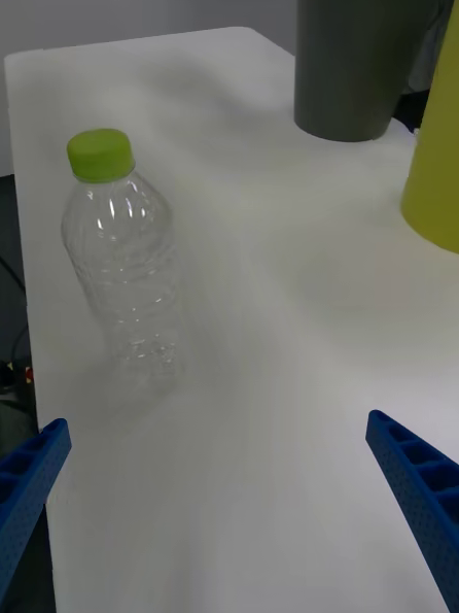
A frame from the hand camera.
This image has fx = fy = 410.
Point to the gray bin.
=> <353, 60>
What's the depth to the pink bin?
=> Not in view
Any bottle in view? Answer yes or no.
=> Yes
